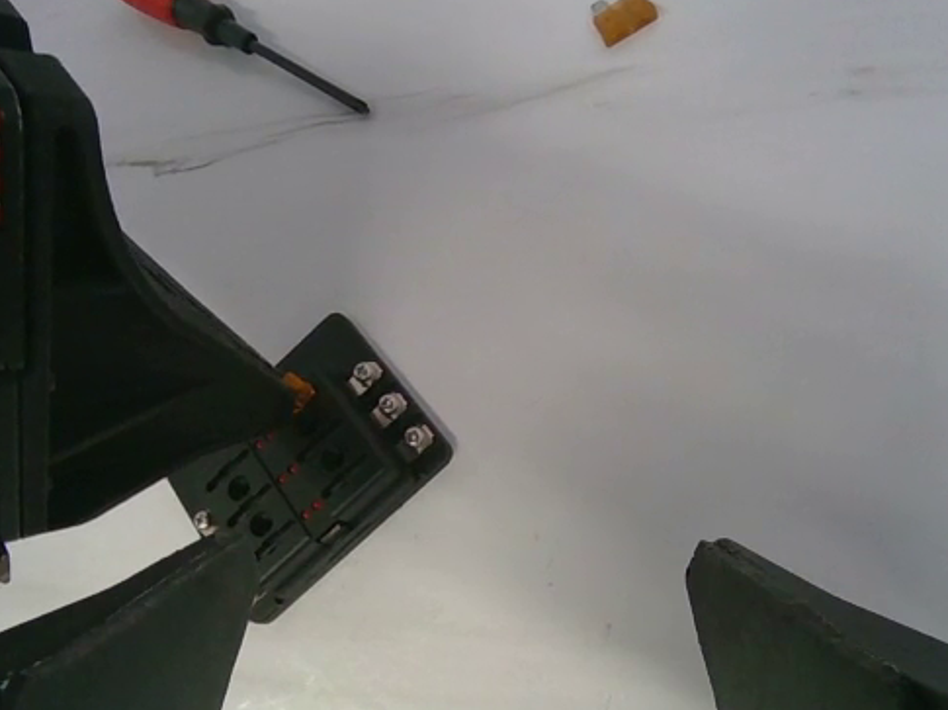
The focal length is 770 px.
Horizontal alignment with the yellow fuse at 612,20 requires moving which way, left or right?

Right.

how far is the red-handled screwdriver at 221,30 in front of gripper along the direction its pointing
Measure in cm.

Roughly 25.4 centimeters.

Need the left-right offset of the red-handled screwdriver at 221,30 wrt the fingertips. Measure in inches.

4.1 inches to the left to line up with the red-handled screwdriver at 221,30.

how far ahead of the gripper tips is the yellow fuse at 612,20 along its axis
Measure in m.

The yellow fuse at 612,20: 0.199 meters.

